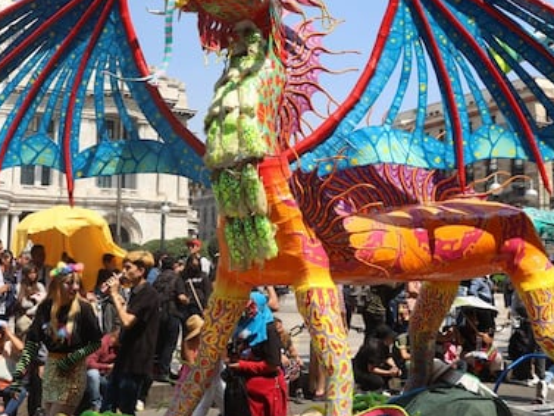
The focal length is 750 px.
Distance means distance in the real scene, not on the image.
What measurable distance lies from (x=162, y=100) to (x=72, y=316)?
2.11 metres

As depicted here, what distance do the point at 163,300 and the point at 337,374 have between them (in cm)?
472

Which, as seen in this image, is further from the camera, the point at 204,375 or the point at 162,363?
the point at 162,363

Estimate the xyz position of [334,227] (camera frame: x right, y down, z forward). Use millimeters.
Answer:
(296, 98, 3998)

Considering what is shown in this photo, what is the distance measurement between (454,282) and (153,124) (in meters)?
2.15

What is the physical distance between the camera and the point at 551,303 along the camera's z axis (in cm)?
444

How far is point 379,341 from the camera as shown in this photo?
7923 mm

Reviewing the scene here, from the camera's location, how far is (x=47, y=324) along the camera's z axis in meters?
5.92

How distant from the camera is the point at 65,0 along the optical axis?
4.49 metres

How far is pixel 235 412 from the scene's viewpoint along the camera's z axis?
18.0 feet

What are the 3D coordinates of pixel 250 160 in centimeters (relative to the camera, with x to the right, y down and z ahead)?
(-13, -23, 363)

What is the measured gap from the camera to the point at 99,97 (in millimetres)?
5105

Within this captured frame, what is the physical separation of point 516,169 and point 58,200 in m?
31.2

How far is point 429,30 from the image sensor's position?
179 inches

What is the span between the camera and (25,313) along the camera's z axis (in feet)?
28.0

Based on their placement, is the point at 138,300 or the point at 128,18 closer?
the point at 128,18

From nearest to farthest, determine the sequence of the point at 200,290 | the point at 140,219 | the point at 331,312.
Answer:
the point at 331,312, the point at 200,290, the point at 140,219

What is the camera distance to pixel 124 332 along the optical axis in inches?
258

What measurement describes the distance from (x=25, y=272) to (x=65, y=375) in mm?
3265

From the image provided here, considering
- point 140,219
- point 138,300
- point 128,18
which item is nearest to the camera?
point 128,18

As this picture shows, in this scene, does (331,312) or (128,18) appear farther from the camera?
(128,18)

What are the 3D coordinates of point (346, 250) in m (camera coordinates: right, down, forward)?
(0.36, 0.22, 3.99)

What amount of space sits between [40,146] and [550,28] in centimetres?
343
